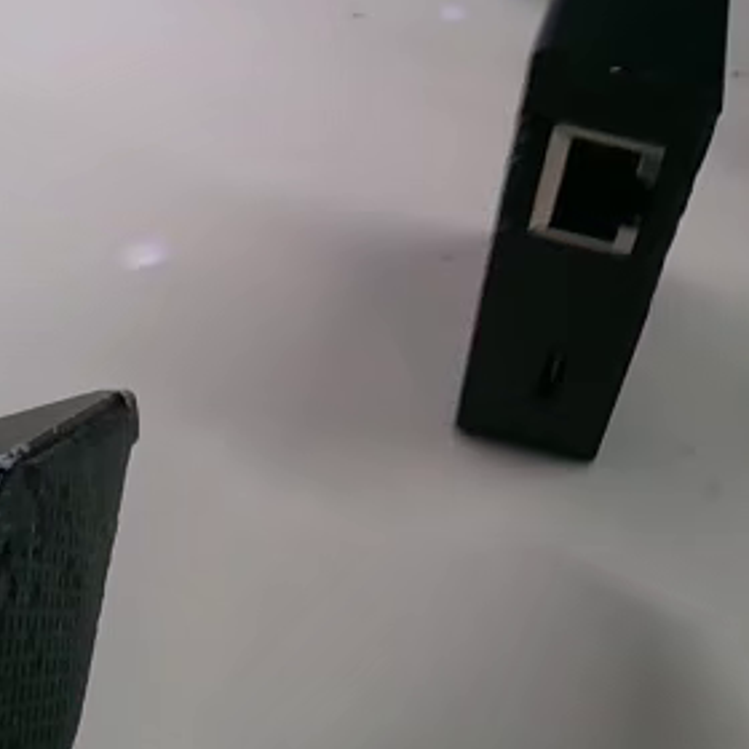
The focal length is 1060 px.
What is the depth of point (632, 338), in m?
0.125
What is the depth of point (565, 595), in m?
0.125
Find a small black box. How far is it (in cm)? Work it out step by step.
Location: (624, 73)
Edge pixels: (511, 152), (689, 194)
Size in pixels = sqrt((689 - 511)^2 + (194 - 152)^2) = 183 px
Real size: about 2.0 cm
Distance from the camera = focal length * real size / size in pixels = 1060 * 2.0 / 183 = 11.6 cm
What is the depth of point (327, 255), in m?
0.162
